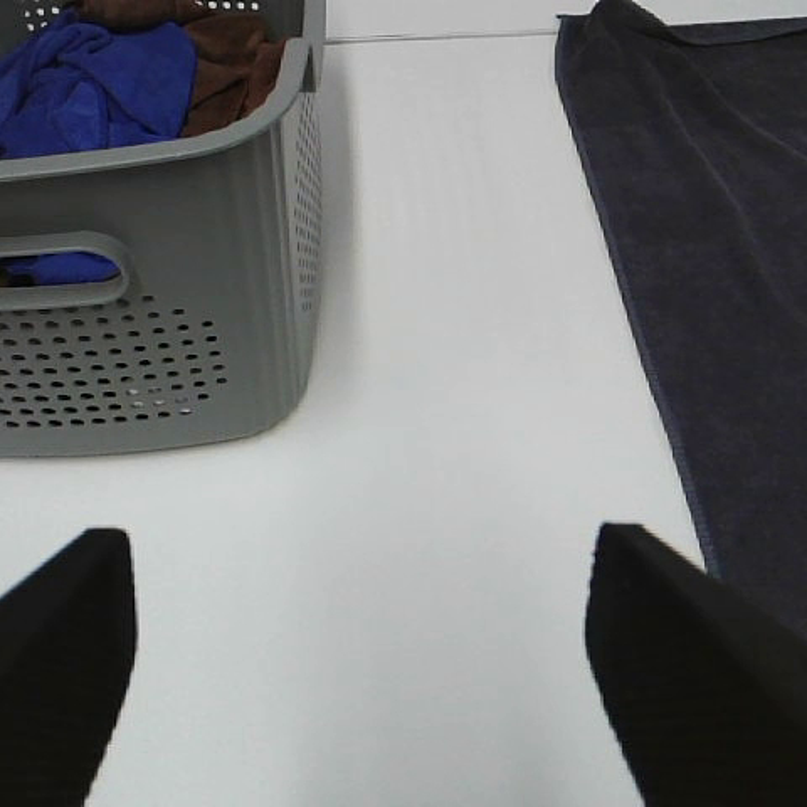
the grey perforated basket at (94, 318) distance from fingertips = 253 mm
